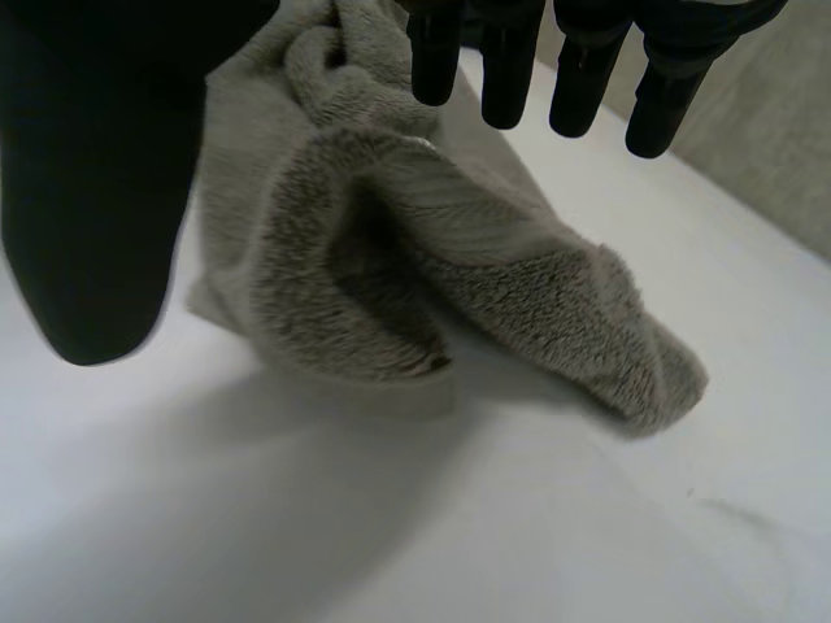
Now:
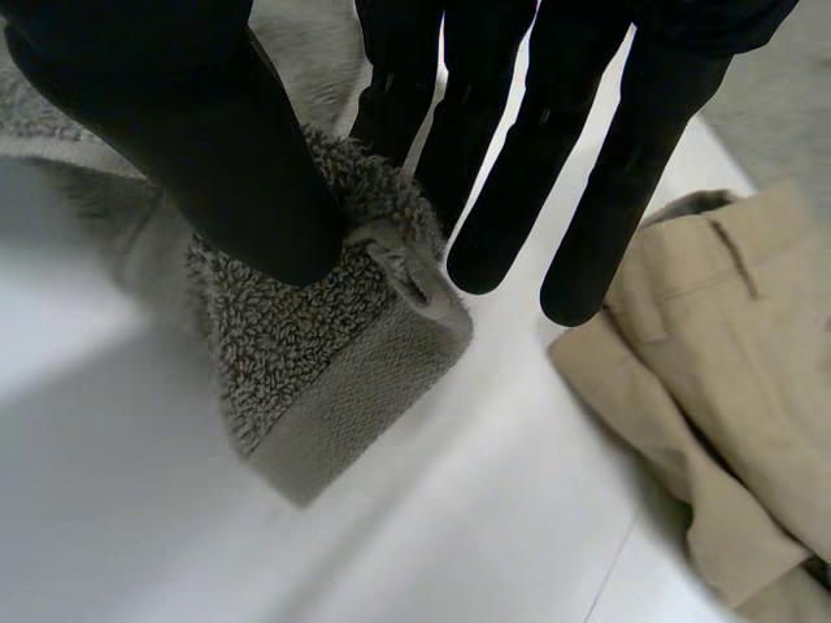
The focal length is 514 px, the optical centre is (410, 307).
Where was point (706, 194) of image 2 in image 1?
out of view
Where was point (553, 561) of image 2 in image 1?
out of view
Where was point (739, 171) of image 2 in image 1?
out of view
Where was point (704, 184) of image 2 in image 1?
out of view
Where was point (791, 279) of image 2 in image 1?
out of view
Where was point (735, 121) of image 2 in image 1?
out of view
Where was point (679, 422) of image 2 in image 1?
out of view
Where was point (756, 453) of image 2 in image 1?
out of view
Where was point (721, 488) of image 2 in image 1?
out of view
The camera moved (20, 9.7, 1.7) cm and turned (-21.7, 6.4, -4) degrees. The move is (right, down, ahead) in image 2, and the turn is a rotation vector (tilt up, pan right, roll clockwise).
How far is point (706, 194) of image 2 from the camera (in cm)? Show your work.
In image 1: out of view, so can't triangulate
Estimated depth ≈ 36.1 cm
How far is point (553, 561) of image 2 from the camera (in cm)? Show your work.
In image 1: out of view, so can't triangulate
Estimated depth ≈ 23.1 cm
